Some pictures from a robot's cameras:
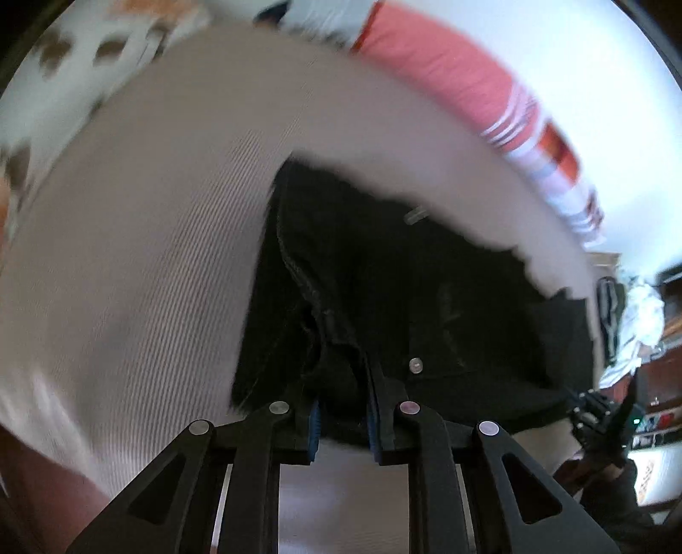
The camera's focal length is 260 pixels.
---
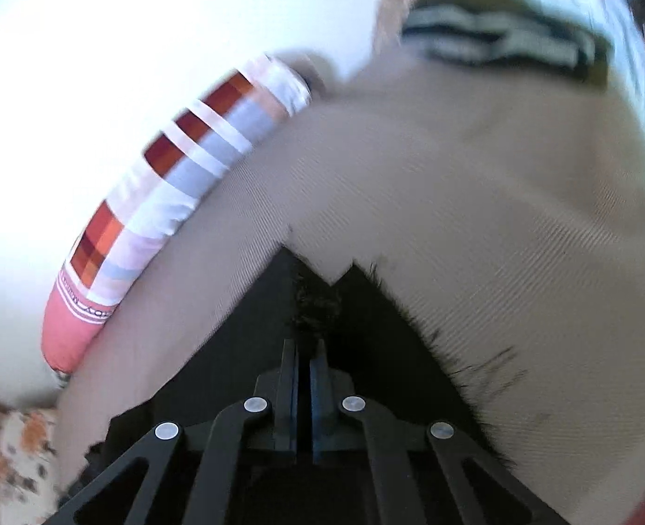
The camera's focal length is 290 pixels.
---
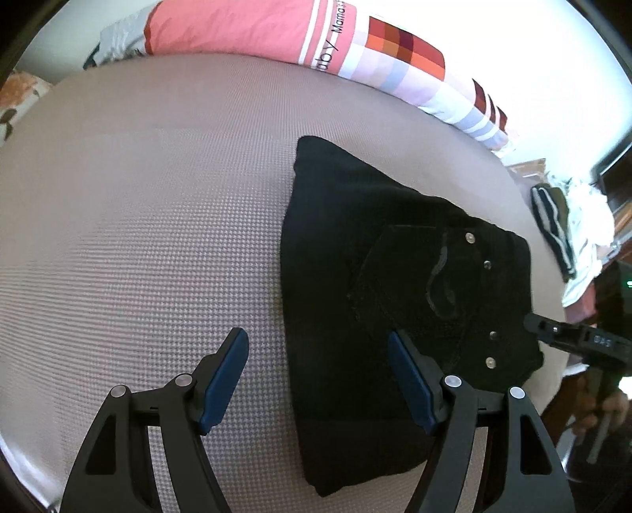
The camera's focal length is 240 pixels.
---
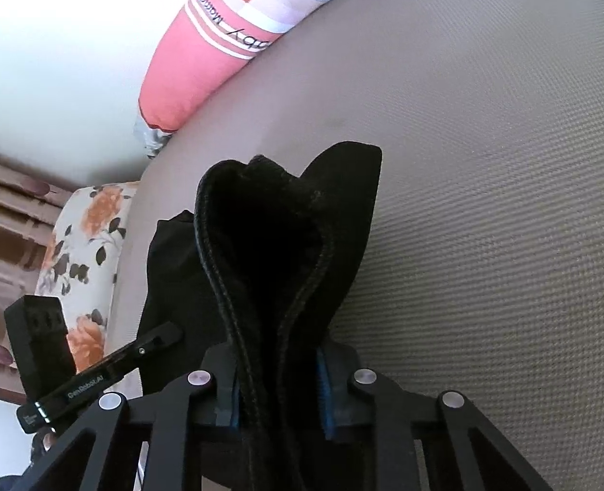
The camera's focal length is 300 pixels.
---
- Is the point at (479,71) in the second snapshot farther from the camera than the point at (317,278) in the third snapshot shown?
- yes
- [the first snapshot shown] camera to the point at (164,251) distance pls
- 0.155m
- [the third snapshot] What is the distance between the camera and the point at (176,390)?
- 0.064m
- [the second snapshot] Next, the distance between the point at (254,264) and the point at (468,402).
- 0.235m
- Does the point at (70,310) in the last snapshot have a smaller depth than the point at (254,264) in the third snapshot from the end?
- no
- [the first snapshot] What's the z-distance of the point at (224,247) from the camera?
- 0.174m
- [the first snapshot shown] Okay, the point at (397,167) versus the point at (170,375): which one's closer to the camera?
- the point at (170,375)
